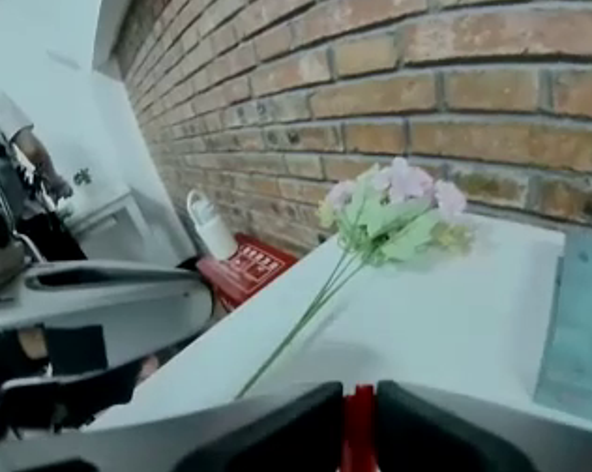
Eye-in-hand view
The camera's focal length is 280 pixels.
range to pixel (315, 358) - 22 cm
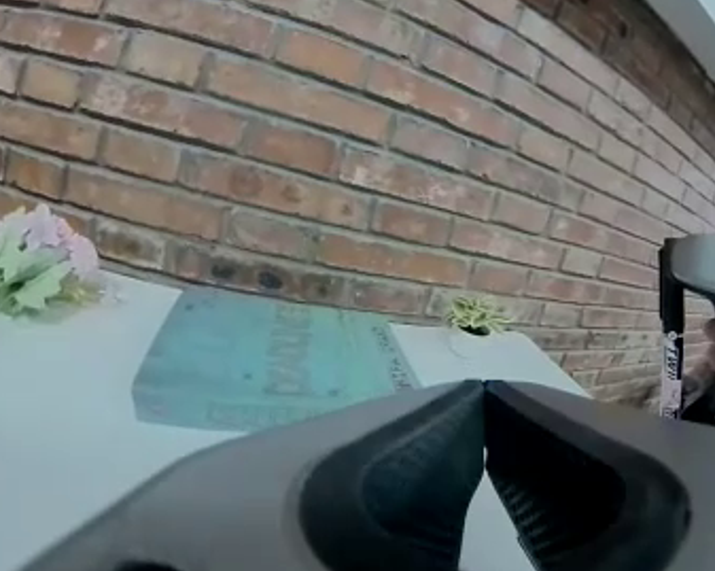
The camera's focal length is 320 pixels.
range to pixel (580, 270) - 52 cm
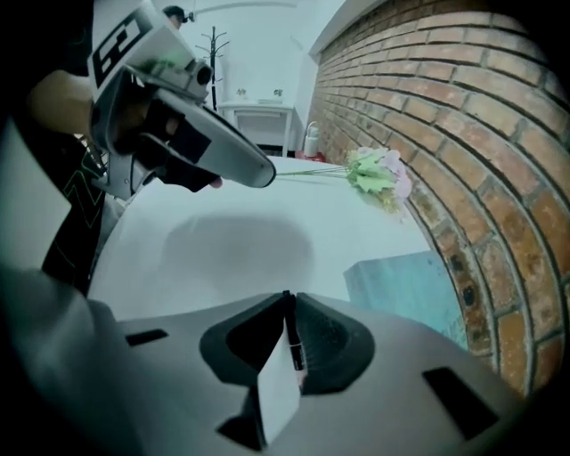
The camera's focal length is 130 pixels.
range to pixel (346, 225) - 20 cm
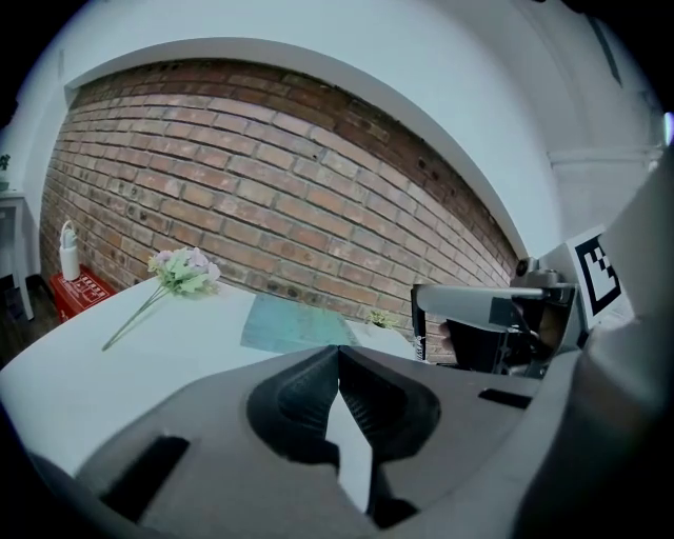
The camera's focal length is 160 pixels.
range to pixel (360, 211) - 47 cm
